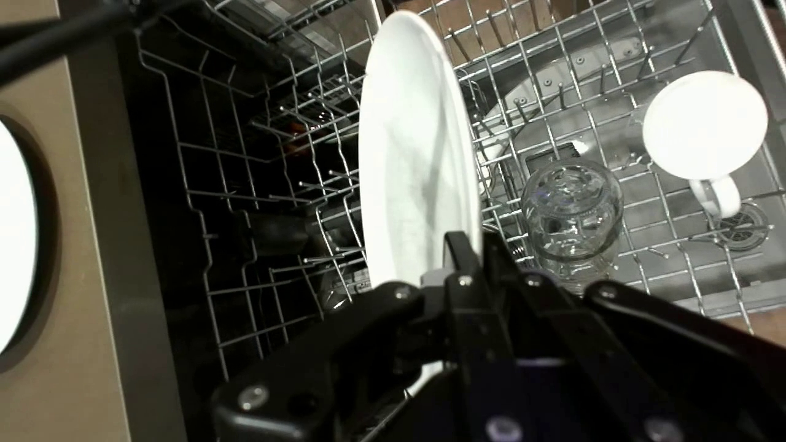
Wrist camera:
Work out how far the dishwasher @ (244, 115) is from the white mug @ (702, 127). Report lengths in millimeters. The distance is about 531 millimetres.
